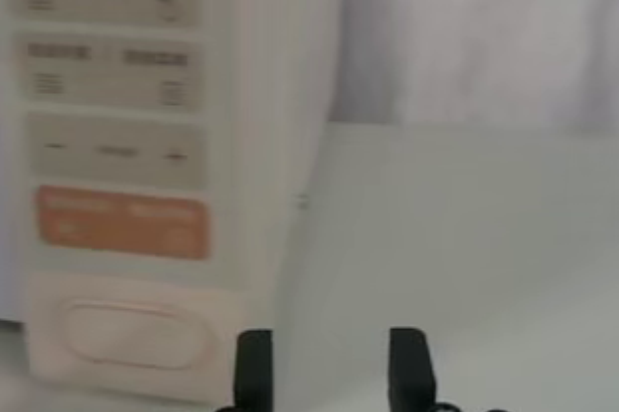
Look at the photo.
The span of the button near x=76, y=148 along its longest direction is 5.7 centimeters.
The button near x=76, y=148 is at a depth of 24.6 centimeters.
